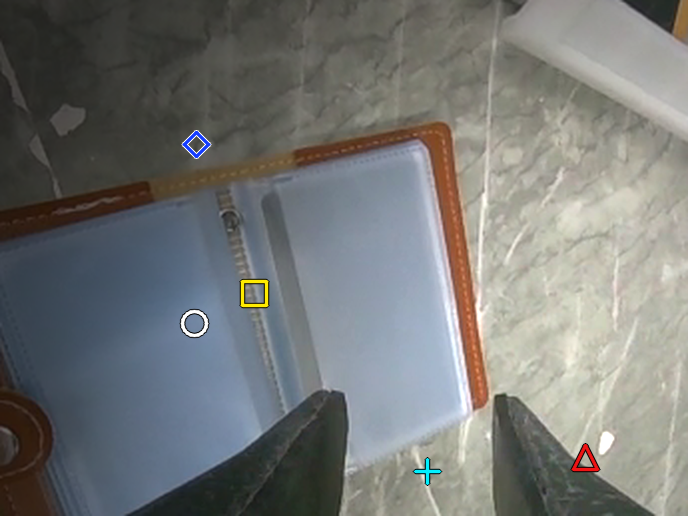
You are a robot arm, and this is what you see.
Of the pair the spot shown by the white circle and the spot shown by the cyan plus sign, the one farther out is the spot shown by the cyan plus sign.
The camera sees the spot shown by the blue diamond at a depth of 22.8 centimeters.
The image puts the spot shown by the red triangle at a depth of 31.8 centimeters.
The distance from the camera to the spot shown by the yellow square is 22.6 centimeters.
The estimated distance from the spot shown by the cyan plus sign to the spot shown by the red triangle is 8.4 centimeters.
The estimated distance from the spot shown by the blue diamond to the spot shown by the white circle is 5.0 centimeters.
